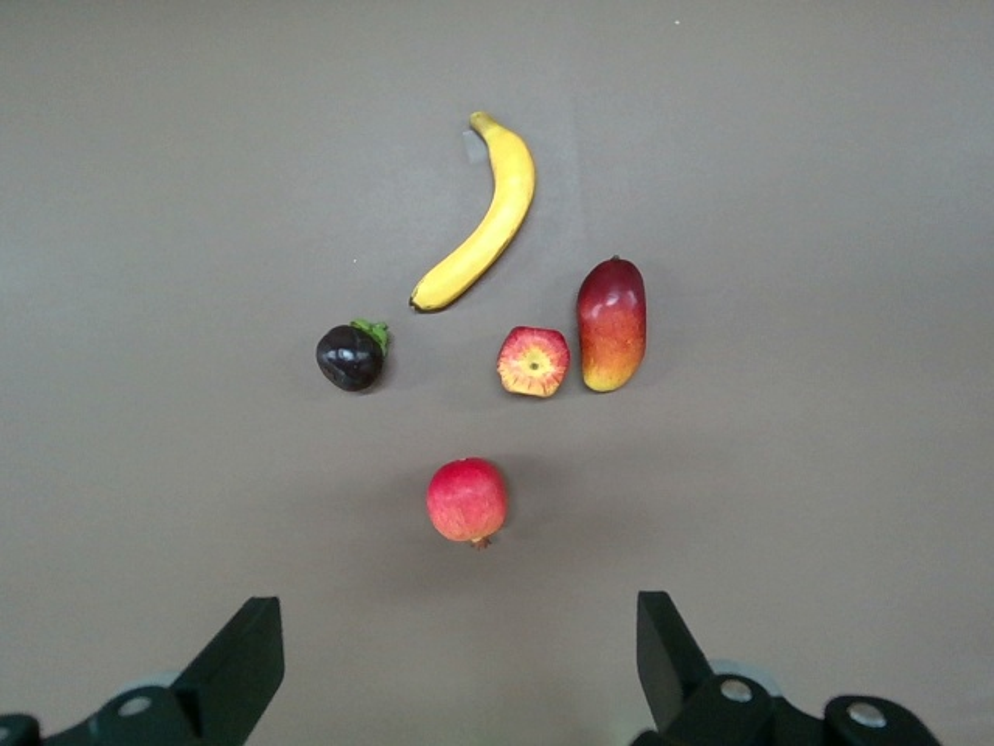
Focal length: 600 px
Query: Say the depth of the apple @ (533, 362). Measure in centimeters.
Result: 53.2 cm, roughly.
Query: Does the apple @ (533, 362) surpass 8 cm in width?
Result: No
Query: Could you work out the distance between the apple @ (533, 362) and the banana @ (490, 221)? Measure in centimeters.
Result: About 13.5 cm.
